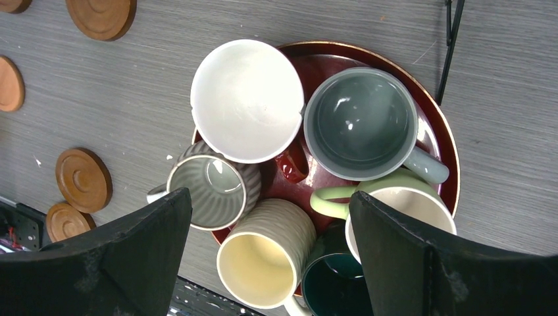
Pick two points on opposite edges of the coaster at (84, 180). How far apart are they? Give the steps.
Physical size ~ 10.6 cm
Edge pixels: (69, 150), (99, 210)
Size in pixels = sqrt((99 - 69)**2 + (210 - 150)**2) = 67 px
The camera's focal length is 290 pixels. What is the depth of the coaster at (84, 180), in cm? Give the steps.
Depth = focal length * physical size / size in pixels = 290 * 10.6 / 67 = 45.9 cm
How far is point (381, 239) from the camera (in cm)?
10.7
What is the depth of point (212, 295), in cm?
44.1
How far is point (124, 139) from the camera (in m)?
0.422
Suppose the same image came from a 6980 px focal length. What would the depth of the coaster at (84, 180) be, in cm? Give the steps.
Depth = focal length * physical size / size in pixels = 6980 * 10.6 / 67 = 1104.3 cm
